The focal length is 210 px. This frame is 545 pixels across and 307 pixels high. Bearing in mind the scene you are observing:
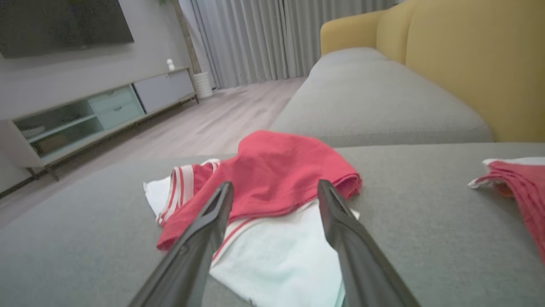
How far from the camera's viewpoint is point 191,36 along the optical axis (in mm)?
3253

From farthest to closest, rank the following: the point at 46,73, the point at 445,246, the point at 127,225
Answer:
the point at 46,73
the point at 127,225
the point at 445,246

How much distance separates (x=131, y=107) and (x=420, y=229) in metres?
2.514

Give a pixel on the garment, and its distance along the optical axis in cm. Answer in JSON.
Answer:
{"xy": [272, 179], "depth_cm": 24.6}

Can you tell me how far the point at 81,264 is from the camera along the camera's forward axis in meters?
0.242

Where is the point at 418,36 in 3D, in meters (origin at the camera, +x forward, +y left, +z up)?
(1.029, -0.734, 0.677)

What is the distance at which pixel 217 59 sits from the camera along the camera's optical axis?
11.918 feet

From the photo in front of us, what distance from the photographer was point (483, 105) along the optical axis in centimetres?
51.3

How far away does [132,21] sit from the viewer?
2.379 metres

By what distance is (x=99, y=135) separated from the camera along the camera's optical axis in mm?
1802

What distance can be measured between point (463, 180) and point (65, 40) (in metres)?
2.754

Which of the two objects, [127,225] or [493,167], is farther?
[127,225]

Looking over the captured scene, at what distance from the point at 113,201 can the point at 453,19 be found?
1.099m

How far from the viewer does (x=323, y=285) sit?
0.167 m

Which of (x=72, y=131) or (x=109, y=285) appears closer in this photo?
(x=109, y=285)

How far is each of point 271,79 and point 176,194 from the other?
12.058 feet

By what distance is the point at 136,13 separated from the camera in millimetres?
2429

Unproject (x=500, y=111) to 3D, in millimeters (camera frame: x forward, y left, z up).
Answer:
(453, -519, 135)
